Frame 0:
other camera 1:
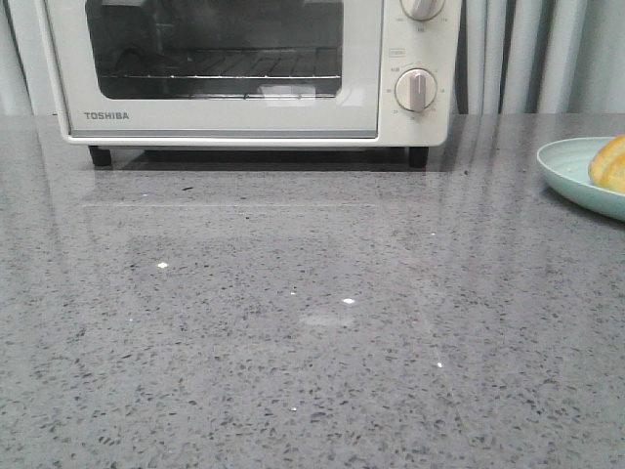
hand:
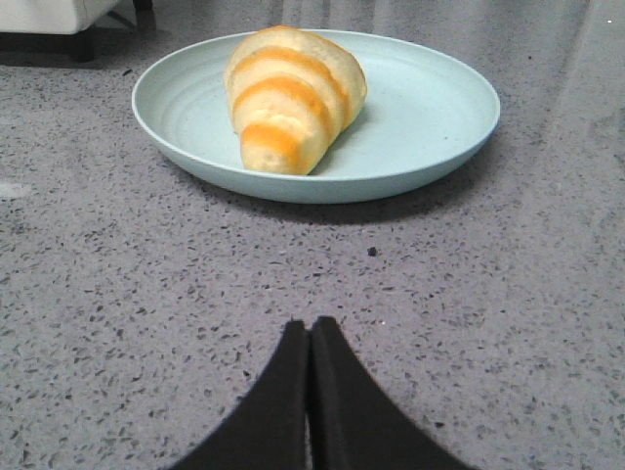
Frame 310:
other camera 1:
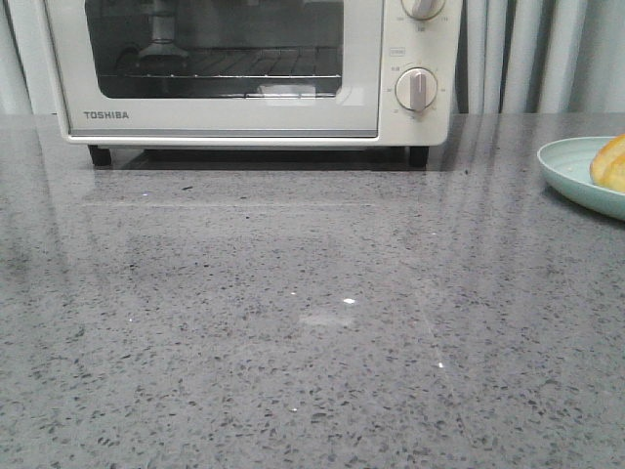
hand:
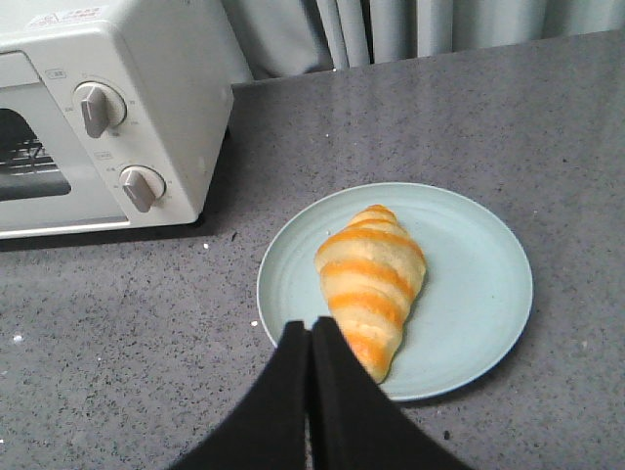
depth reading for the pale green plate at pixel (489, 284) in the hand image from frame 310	14 in
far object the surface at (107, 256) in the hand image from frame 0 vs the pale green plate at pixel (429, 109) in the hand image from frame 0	The pale green plate at pixel (429, 109) in the hand image from frame 0
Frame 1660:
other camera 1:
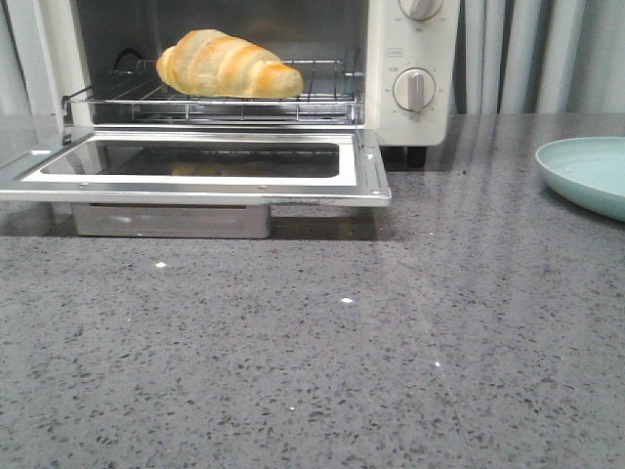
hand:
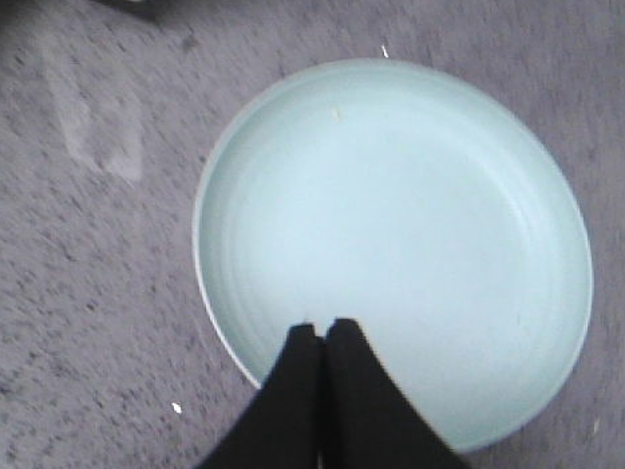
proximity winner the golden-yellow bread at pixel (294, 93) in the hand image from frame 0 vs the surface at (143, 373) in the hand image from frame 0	The surface at (143, 373) in the hand image from frame 0
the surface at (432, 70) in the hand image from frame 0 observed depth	12 in
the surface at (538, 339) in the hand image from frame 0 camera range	7 in
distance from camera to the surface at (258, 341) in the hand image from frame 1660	12 in
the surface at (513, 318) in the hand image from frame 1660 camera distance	13 in
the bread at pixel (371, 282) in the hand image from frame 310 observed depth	13 in
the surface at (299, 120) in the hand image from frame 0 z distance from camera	9 in
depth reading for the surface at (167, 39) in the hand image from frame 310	15 in
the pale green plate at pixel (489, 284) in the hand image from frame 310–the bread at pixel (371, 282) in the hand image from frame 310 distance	4 in
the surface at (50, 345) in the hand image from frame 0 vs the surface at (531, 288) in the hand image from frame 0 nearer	The surface at (50, 345) in the hand image from frame 0
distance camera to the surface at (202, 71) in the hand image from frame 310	18 in
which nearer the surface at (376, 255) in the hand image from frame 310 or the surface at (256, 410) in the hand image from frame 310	The surface at (256, 410) in the hand image from frame 310
